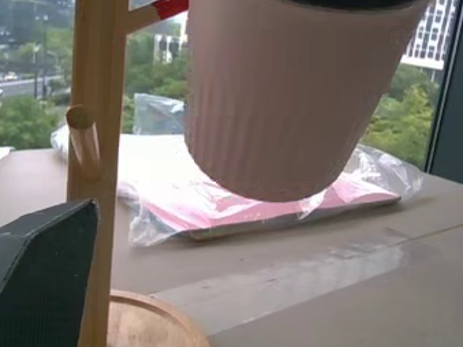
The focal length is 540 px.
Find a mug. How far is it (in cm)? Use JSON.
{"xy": [301, 47], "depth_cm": 16.7}
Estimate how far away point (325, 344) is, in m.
0.334
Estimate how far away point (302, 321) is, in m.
0.357
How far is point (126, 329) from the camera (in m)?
0.302
